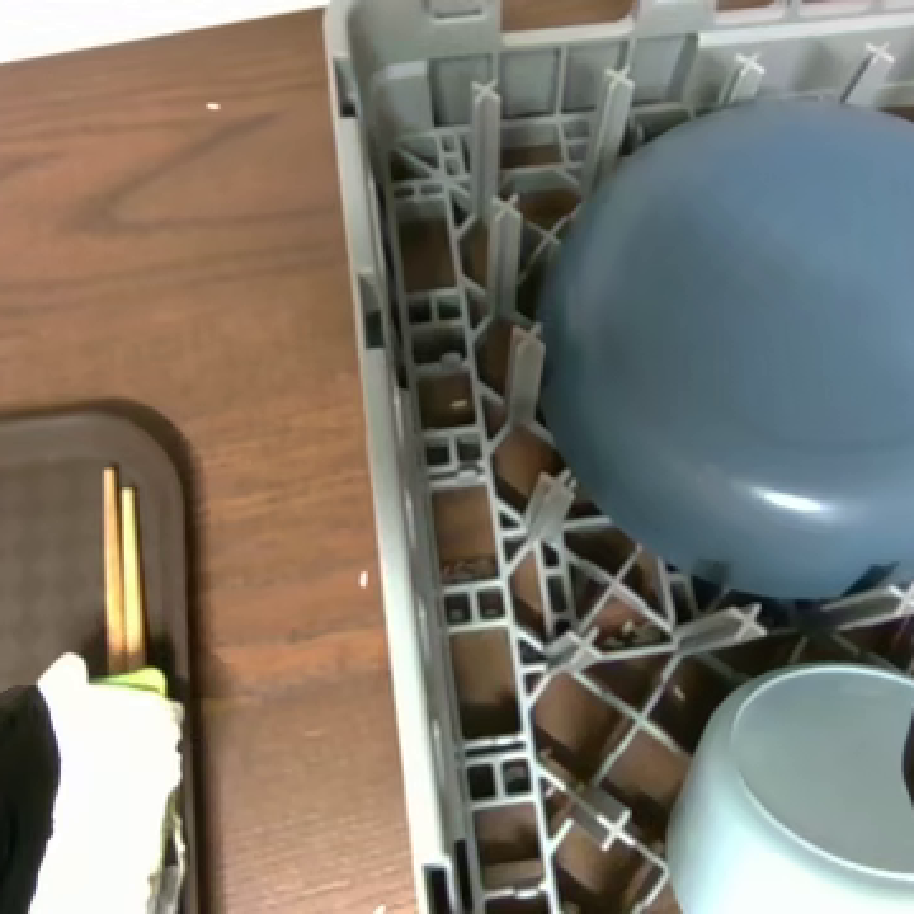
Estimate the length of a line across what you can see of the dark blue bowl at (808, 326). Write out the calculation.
Real size ~ 18.2 cm
Edges: (692, 569), (913, 127)
Apparent size = sqrt((913 - 692)**2 + (569 - 127)**2) = 494 px
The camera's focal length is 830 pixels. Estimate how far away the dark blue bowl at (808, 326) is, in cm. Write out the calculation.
Depth = focal length * real size / apparent size = 830 * 18.2 / 494 = 30.6 cm
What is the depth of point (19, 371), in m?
0.379
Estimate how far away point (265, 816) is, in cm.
32.6
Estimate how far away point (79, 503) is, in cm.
35.9
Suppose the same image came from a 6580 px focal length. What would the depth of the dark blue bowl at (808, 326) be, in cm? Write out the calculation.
Depth = focal length * real size / apparent size = 6580 * 18.2 / 494 = 242.4 cm
